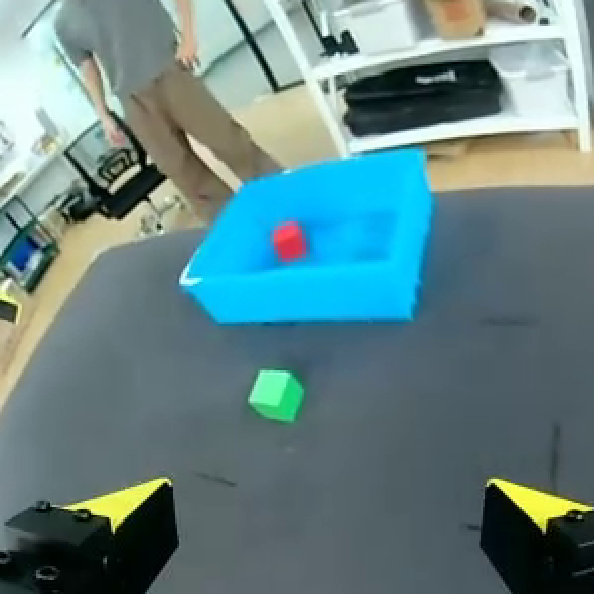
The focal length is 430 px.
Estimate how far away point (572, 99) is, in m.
1.372
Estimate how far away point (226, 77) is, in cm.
317.6
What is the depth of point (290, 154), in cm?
225.0
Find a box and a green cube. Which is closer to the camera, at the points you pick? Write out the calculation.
Box: pixel (309, 299), depth: about 37.2 cm
Green cube: pixel (276, 395), depth: about 33.3 cm
Compare the depths: 33.3 < 37.2
Answer: green cube
